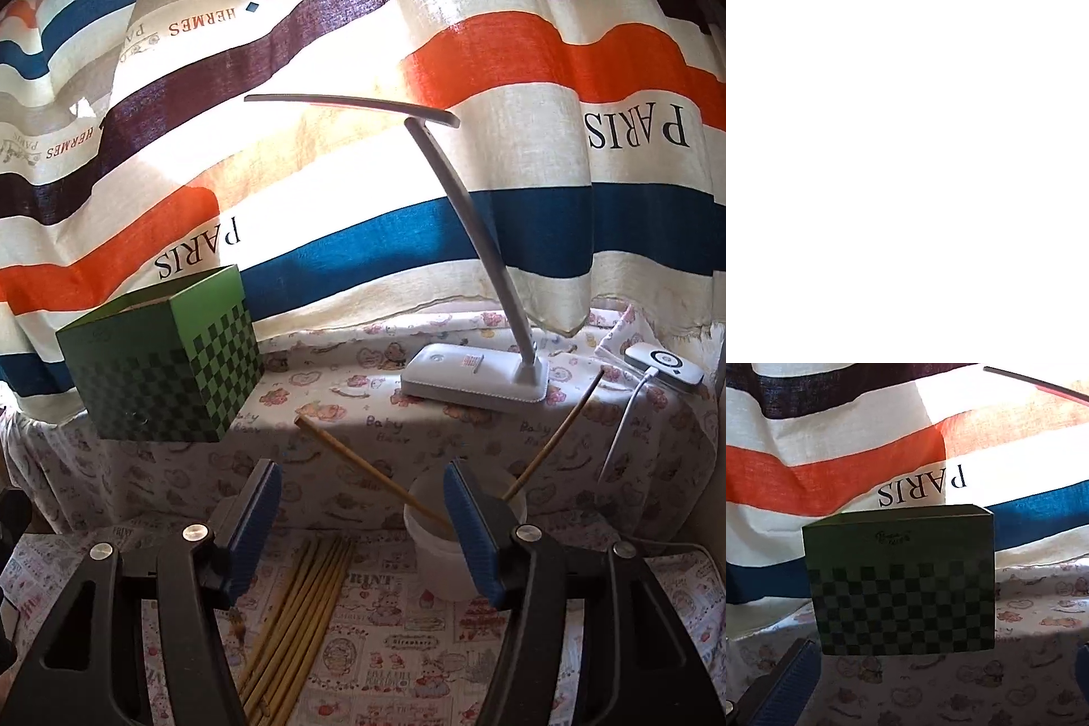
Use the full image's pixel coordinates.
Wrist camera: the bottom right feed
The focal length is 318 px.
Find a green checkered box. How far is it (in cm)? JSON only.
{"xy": [904, 580], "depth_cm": 28.1}
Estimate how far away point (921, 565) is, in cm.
27.9
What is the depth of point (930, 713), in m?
0.336
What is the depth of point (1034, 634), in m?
0.325
